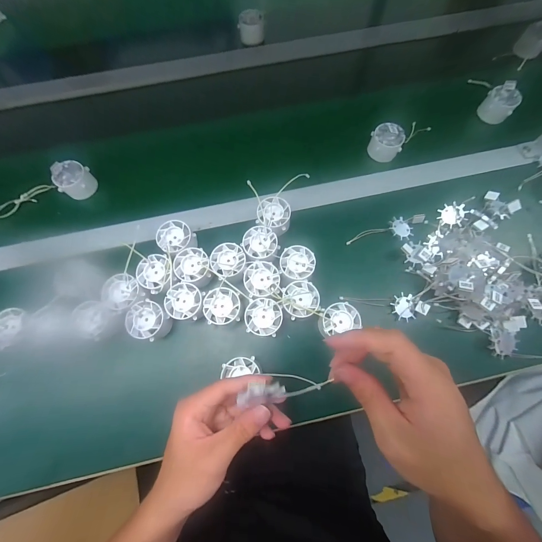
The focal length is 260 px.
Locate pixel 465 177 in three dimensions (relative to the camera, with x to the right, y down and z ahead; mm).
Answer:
(319, -154, 433)

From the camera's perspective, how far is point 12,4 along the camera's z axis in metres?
0.585

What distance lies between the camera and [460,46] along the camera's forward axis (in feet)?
1.795

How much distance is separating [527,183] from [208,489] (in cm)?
59.5

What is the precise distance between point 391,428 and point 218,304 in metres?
0.242

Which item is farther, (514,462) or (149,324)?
(514,462)

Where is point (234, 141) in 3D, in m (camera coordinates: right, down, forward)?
(-0.081, -0.291, 0.591)

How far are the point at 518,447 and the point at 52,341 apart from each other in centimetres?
73.6

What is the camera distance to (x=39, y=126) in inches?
19.91

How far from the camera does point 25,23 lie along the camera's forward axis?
62.1 cm

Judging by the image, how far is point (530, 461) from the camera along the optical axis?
1.335 feet

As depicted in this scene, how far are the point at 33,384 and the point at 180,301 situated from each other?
0.242 meters

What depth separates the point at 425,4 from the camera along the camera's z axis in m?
1.001

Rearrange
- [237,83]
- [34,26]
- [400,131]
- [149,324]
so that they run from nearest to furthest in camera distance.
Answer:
[149,324]
[400,131]
[237,83]
[34,26]

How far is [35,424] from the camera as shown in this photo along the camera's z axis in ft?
1.185

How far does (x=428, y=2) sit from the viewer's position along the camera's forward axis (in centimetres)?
99.1

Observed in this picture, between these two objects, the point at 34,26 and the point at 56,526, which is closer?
the point at 56,526

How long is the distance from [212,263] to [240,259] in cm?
4.0

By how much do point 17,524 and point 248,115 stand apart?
0.749 meters

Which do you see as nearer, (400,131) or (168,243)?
(168,243)

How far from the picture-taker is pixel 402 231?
1.317 feet

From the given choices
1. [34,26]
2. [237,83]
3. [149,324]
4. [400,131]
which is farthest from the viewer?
[34,26]

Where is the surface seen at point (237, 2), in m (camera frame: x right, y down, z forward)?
(-0.085, -0.673, 0.662)
